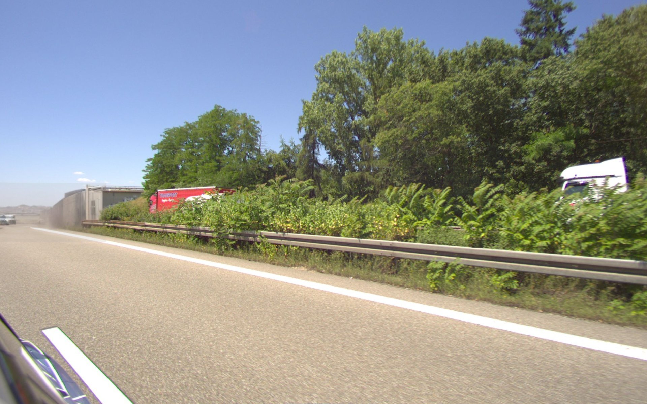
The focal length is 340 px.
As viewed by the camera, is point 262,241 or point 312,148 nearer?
point 262,241

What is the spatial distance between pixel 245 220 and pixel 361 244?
3967mm

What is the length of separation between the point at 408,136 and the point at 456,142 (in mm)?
7113

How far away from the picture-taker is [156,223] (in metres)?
14.3

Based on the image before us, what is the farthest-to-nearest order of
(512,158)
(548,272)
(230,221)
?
(512,158)
(230,221)
(548,272)

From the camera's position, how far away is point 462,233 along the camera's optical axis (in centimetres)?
654

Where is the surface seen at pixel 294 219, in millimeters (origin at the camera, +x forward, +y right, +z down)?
(8475, -616, 448)

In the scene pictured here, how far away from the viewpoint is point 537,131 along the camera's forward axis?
27.2 meters

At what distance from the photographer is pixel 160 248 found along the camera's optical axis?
463 inches

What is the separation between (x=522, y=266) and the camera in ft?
16.8

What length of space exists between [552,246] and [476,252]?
4.08 ft

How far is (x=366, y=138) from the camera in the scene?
53.7 m

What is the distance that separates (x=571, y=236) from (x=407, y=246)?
264cm

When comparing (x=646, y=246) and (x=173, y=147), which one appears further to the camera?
(x=173, y=147)

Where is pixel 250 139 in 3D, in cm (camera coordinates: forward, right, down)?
(5436, -1101, -969)

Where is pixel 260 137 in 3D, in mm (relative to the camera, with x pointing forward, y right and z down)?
(62196, -10749, -11457)

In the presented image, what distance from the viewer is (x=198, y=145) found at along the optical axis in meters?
66.4

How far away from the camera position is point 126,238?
14.8 meters

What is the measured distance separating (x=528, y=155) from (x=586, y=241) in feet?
81.4

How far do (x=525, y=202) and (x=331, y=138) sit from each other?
4136 centimetres

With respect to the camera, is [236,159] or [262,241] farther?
[236,159]

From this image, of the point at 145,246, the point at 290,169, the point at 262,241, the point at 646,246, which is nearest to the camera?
the point at 646,246

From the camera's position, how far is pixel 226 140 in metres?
66.2
